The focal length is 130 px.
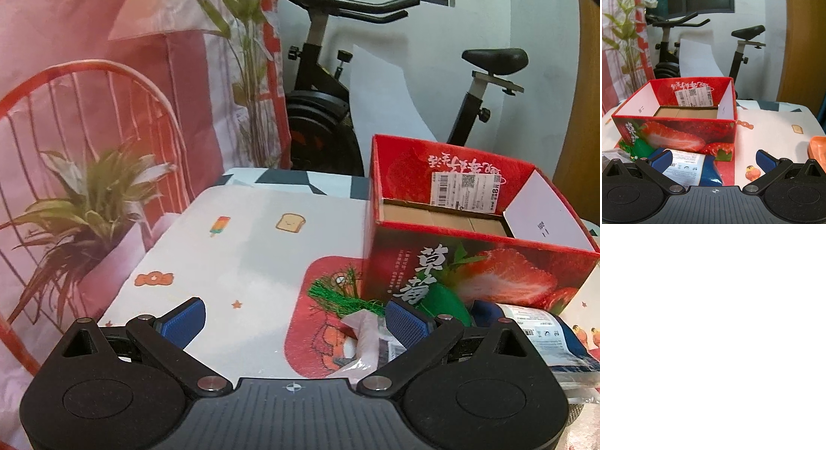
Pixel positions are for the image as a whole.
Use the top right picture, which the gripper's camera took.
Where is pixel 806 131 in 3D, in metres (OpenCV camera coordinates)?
(0.315, 0.063, 0.354)

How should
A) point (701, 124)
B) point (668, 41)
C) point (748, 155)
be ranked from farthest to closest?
point (668, 41)
point (748, 155)
point (701, 124)

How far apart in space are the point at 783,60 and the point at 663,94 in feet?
2.045

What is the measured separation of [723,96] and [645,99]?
0.269 m

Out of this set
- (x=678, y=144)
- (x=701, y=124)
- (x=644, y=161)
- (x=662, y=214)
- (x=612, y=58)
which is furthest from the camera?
(x=612, y=58)

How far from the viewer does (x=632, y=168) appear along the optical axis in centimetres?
7.3

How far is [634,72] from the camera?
67.5 cm

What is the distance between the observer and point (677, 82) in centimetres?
42.6

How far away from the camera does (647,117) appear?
0.780ft

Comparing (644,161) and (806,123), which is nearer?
(644,161)

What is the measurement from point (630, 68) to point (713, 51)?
740 millimetres

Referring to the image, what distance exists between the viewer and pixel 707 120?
0.224 m

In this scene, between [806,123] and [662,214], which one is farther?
[806,123]

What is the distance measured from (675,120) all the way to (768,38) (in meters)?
1.010

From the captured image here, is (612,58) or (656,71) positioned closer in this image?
(612,58)

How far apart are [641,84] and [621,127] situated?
602 millimetres

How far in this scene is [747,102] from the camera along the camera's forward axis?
21.13 inches

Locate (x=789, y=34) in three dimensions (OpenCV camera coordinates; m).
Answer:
(0.364, -0.390, 0.464)

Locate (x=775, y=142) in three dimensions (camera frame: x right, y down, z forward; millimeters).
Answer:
(176, 85, 332)

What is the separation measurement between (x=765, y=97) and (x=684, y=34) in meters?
0.935

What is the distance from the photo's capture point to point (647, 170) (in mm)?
69

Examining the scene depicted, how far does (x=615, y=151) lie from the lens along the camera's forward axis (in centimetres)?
24.3

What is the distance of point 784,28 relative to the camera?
51.0 cm
